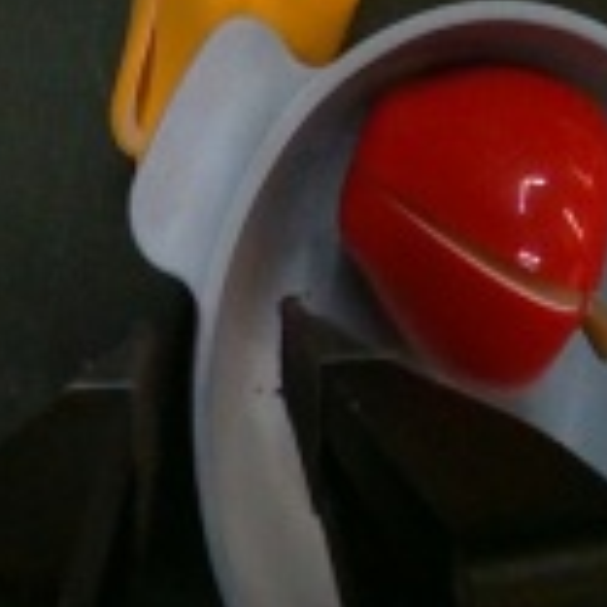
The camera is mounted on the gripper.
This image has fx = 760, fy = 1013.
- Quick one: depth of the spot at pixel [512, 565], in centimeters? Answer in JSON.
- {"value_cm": 7.7}
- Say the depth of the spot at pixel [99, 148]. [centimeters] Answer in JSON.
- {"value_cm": 16.5}
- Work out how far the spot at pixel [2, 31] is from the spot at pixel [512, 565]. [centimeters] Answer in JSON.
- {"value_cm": 13.5}
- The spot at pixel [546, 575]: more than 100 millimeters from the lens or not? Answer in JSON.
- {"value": false}
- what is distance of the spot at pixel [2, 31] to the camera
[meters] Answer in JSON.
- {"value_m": 0.159}
